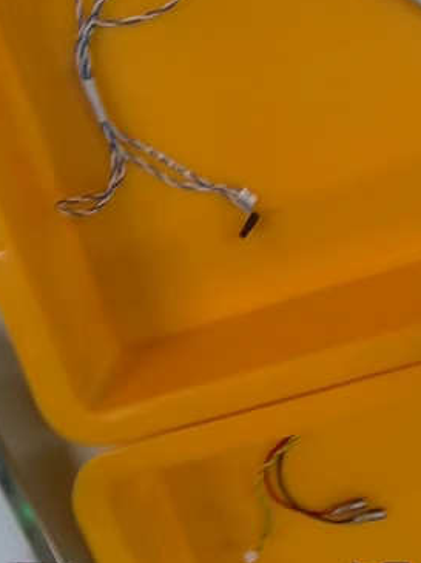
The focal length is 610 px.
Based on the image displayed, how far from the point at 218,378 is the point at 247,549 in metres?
0.143

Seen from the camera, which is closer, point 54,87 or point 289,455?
point 54,87

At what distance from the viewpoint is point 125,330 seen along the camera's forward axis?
31.3cm

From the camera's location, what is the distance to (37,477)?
340 mm

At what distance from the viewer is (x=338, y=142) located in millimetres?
282

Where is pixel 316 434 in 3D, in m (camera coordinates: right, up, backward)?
(0.056, -0.081, -0.320)

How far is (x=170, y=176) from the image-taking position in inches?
11.46

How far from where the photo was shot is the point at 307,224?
11.54 inches

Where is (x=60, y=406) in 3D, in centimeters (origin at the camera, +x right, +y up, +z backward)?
(-6.2, -5.2, -25.4)

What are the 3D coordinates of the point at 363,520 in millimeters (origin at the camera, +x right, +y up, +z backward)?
(82, -129, -325)

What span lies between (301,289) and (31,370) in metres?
0.133

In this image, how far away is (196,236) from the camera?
0.979 feet

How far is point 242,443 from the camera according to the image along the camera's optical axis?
0.253 metres

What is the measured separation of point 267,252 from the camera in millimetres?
298

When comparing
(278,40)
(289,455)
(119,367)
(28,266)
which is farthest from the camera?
(289,455)

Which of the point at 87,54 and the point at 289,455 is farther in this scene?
the point at 289,455

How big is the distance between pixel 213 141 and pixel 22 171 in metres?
0.088

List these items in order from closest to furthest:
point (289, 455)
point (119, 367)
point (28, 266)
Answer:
point (28, 266) → point (119, 367) → point (289, 455)

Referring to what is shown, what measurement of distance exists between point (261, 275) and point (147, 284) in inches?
2.25

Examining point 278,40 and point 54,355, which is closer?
point 54,355

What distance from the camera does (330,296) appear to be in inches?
11.56

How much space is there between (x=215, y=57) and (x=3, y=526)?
279 millimetres

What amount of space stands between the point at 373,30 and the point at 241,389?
0.551 feet
